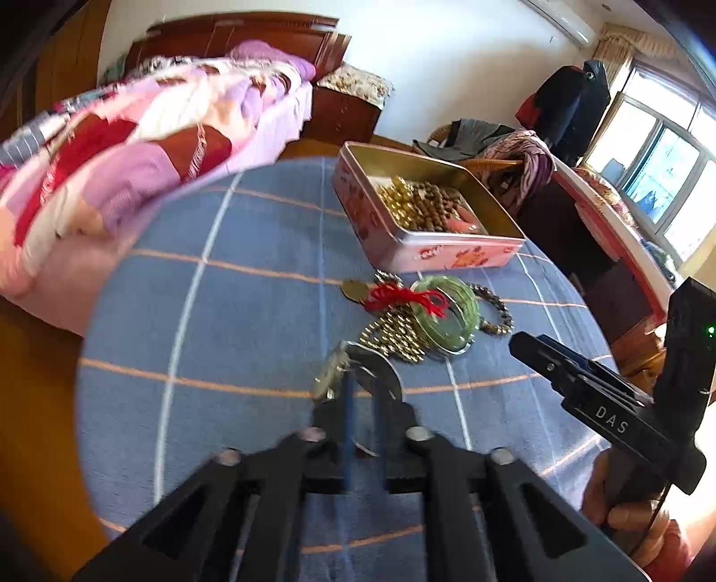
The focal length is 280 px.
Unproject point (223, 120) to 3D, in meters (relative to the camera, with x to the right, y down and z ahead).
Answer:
(-0.334, -0.456, 0.488)

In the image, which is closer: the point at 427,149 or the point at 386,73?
the point at 427,149

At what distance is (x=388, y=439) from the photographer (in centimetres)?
7.8

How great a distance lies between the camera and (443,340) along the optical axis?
0.613ft

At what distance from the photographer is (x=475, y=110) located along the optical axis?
1827mm

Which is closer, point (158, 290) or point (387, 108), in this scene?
point (158, 290)

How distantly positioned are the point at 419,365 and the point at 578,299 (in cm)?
33.8

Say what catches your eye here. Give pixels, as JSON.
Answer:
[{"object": "wristwatch", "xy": [358, 372]}]

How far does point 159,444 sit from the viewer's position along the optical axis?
9.7 cm

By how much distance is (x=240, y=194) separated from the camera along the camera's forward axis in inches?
8.66

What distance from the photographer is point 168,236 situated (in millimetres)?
169

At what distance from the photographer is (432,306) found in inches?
7.41

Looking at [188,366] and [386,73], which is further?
[386,73]

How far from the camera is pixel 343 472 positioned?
0.066m

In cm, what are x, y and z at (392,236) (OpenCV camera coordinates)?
(2.4, -5.5, 20.5)

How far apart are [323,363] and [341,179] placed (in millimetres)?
195

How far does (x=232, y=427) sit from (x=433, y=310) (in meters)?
0.147

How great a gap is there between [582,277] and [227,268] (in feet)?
6.306
